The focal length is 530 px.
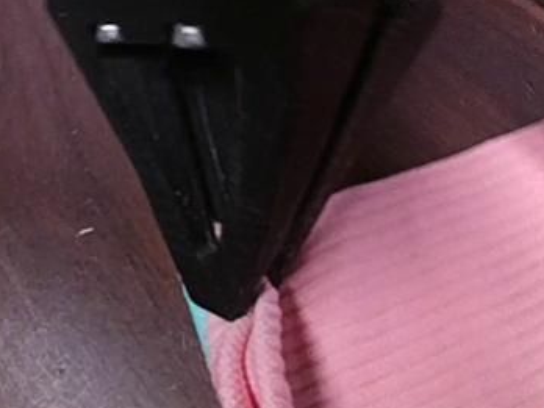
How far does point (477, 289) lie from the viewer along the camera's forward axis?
121mm

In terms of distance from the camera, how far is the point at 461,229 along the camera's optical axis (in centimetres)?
13.0

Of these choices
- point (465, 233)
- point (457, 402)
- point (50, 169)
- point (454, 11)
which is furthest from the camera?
point (454, 11)

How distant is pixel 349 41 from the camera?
7.2 centimetres

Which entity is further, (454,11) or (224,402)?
(454,11)

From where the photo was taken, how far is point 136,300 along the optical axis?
0.433ft

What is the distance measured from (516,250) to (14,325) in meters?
0.13

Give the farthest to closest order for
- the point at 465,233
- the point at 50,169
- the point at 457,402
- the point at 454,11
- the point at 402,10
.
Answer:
the point at 454,11 > the point at 50,169 > the point at 465,233 > the point at 457,402 > the point at 402,10

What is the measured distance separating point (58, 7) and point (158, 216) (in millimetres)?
48

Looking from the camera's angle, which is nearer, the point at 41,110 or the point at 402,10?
the point at 402,10

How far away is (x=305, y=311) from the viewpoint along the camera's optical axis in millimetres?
122

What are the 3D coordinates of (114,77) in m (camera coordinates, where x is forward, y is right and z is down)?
(0.097, -0.030, -0.024)

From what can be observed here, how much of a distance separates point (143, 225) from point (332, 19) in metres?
0.09

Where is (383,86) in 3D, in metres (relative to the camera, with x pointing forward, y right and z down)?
(0.096, 0.021, -0.022)

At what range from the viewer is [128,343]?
12.6 centimetres

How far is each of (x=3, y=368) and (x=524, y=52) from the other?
0.19m

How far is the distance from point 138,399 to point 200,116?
6.9 centimetres

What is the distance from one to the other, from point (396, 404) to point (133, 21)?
0.09m

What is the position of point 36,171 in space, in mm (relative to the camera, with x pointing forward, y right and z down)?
(156, -74, -11)

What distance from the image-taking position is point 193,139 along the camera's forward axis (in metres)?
0.11

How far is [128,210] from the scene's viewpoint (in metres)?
0.15

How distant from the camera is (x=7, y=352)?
127 mm

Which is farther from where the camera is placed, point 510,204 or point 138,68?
point 510,204
